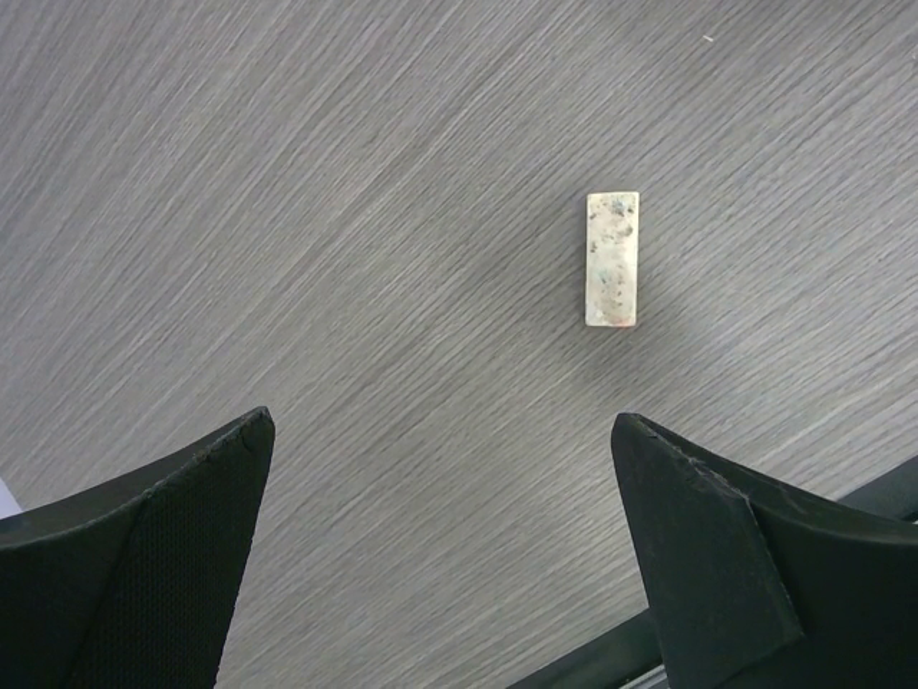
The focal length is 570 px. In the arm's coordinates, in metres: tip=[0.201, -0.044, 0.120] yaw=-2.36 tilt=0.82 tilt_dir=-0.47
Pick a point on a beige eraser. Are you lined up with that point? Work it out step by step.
Beige eraser: at (610, 211)
Spot straight below the gripper: (529, 363)
Offset right in the image: about 0.035 m
Offset up in the image: about 0.064 m
Image right, in the arm's axes = (cos(yaw), sin(yaw)) = (cos(-2.36), sin(-2.36)) = (-0.710, -0.704)
Image up, in the arm's axes = (-sin(yaw), cos(yaw)) = (0.704, -0.710)
Move = offset right * image right + offset up * image up = 0.035 * (-0.710, -0.704) + 0.064 * (0.704, -0.710) = (0.020, -0.070) m
Goal = tip + move = (0.201, -0.044) + (0.020, -0.070) = (0.221, -0.114) m
Length of the move = sqrt(0.020^2 + (-0.070)^2) = 0.073 m
Lined up (within 0.02 m)? 0.073 >= 0.02, so no
